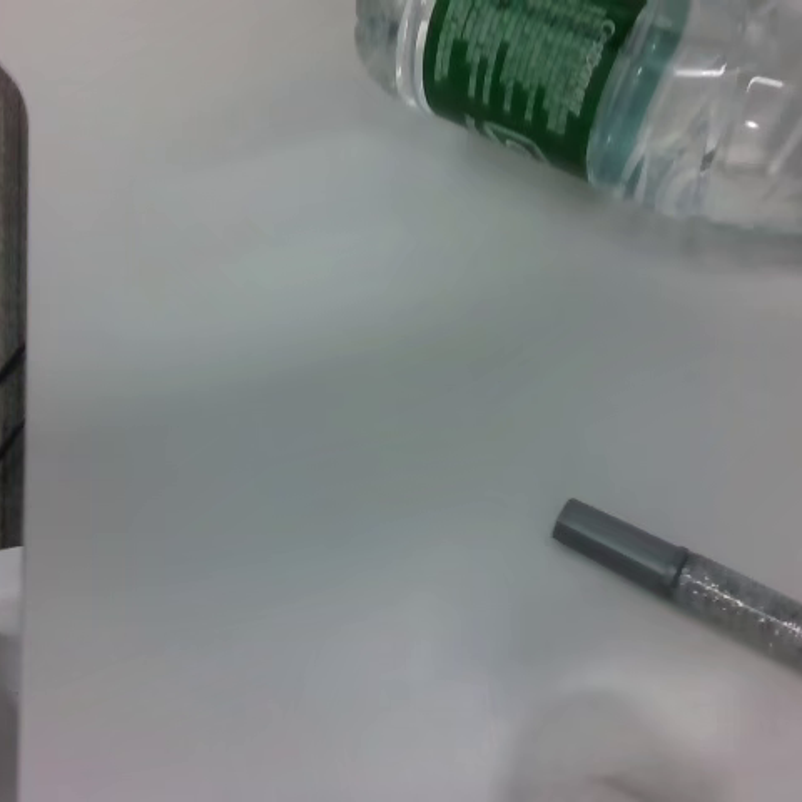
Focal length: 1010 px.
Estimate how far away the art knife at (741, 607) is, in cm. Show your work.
Real span ≈ 1.5 cm
Opposite edges: (728, 635), (754, 582)
Apparent span = √((754 - 728)² + (635 - 582)²) = 59 px
Depth = focal length × real span / apparent span = 1010 × 1.5 / 59 = 25.7 cm
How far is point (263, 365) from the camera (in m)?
0.310
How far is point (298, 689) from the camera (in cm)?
27.1
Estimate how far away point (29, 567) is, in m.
0.303
